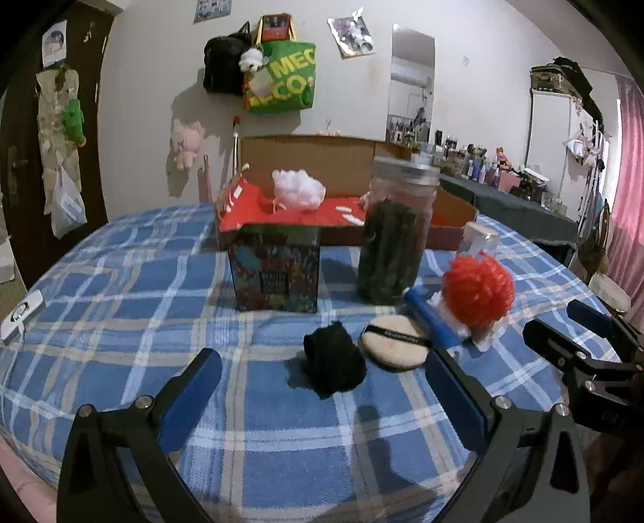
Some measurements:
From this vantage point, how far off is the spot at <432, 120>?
Around 1.165 meters
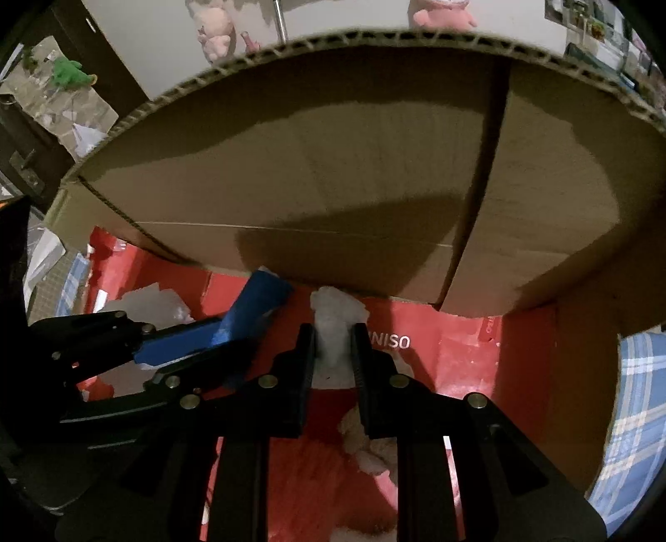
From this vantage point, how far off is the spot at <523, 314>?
Around 0.118 meters
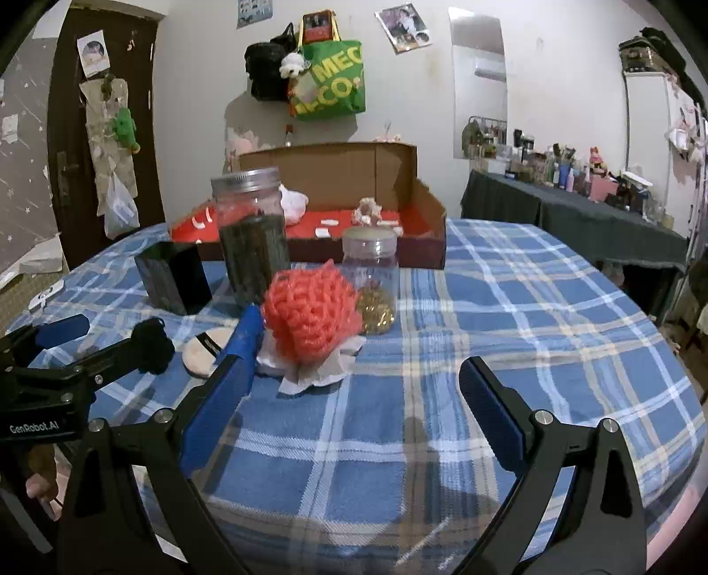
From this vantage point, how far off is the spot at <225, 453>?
Around 0.119 meters
